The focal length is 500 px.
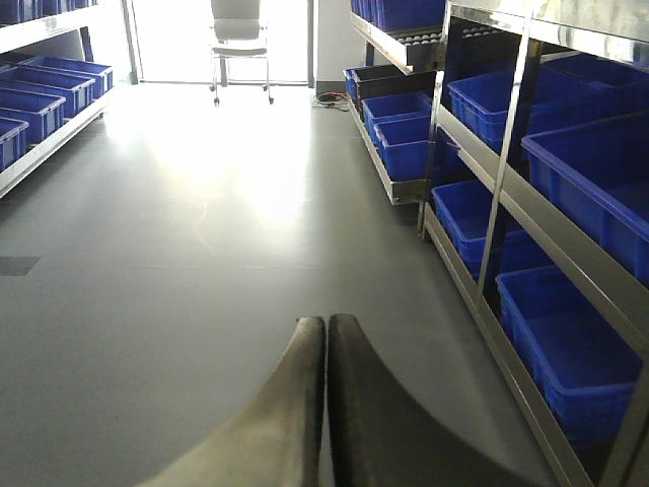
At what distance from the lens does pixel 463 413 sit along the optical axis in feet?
4.25

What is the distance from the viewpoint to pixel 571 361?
1179mm

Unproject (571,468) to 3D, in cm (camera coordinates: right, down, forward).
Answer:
(48.2, 46.9, 98.1)

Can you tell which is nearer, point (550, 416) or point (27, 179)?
point (550, 416)

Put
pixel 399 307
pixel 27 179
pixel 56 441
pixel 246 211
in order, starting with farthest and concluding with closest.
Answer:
pixel 27 179 → pixel 246 211 → pixel 399 307 → pixel 56 441

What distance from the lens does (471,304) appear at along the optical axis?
1.54m

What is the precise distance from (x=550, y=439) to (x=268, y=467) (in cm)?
117.9

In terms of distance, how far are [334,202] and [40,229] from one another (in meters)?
1.33

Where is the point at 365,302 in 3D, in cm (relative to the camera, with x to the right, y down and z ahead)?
(14.6, 26.3, 174.0)

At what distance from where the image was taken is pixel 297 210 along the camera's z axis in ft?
7.96

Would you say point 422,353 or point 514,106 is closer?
point 514,106

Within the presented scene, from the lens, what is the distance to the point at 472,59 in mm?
1895

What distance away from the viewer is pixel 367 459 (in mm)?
63

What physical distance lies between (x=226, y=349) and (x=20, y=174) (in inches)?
60.05

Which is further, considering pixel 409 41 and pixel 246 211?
pixel 246 211

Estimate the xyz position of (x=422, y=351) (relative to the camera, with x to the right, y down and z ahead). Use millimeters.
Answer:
(297, 374, 1511)

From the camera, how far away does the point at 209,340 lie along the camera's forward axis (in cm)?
156.7

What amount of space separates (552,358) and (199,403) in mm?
896

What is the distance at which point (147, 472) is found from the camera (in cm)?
116.0

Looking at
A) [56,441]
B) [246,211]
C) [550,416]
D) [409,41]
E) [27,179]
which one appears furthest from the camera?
[27,179]

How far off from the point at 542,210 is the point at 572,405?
399mm

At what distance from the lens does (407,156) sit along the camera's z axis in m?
2.13

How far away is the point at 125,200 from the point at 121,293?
86.2 cm
